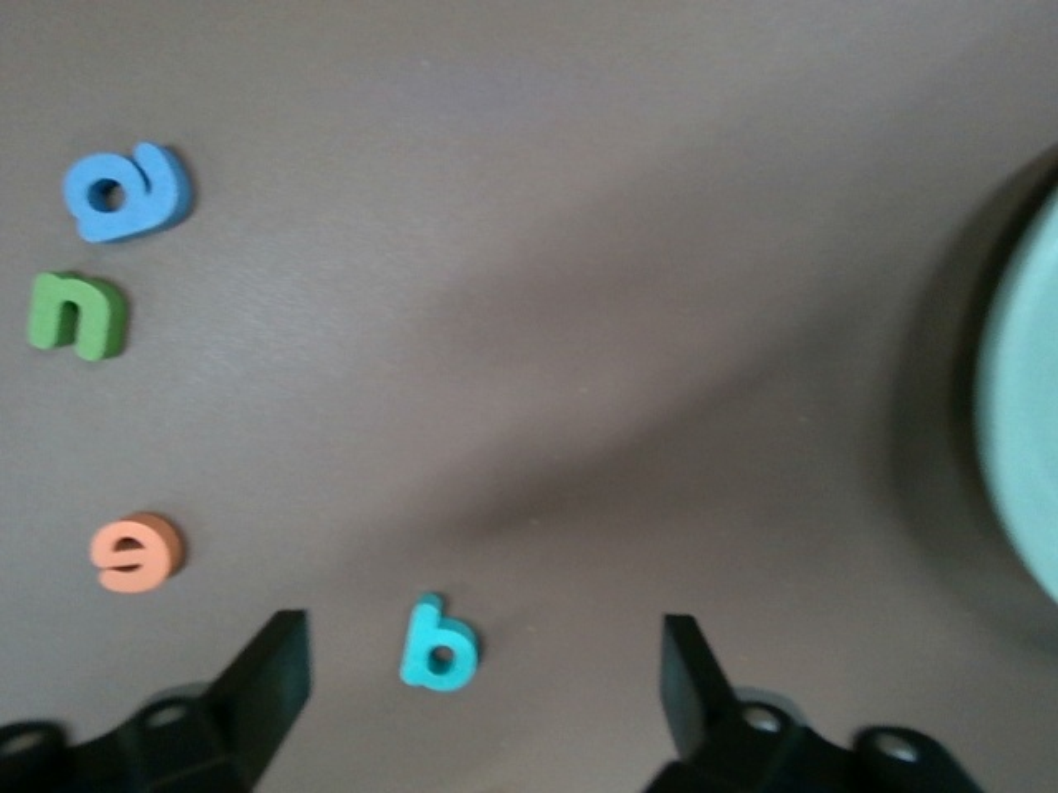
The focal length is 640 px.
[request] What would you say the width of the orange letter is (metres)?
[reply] 0.028
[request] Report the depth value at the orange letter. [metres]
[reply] 0.211
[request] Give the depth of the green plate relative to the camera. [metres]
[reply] 0.200
